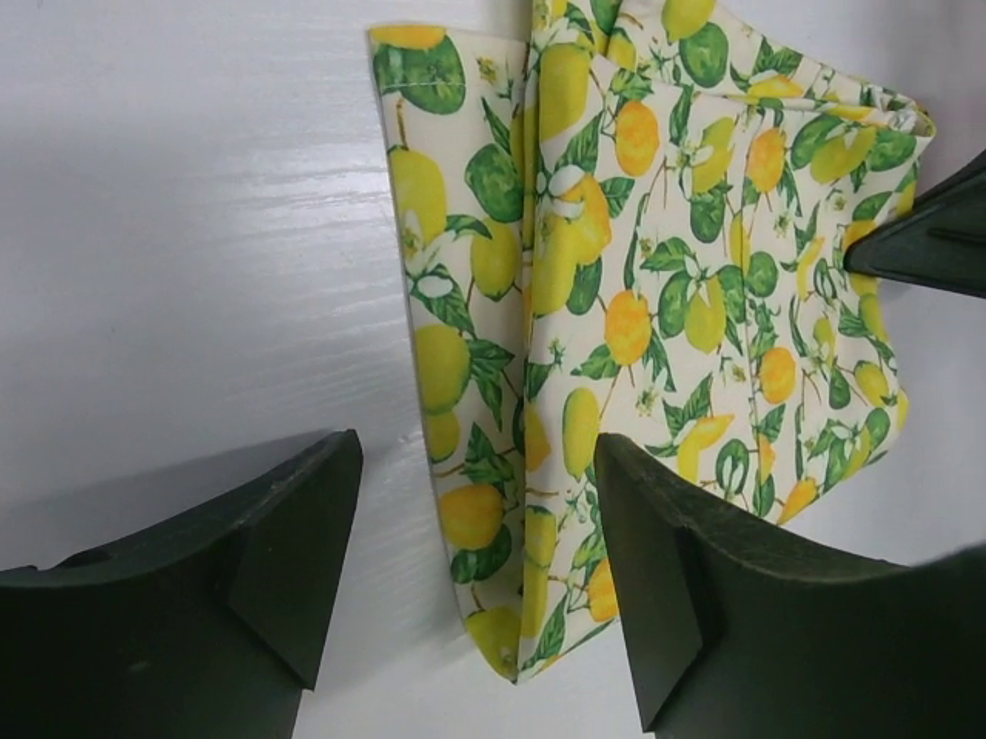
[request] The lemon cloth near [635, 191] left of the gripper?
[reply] no
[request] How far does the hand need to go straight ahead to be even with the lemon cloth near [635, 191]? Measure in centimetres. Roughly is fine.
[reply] Around 7cm forward.
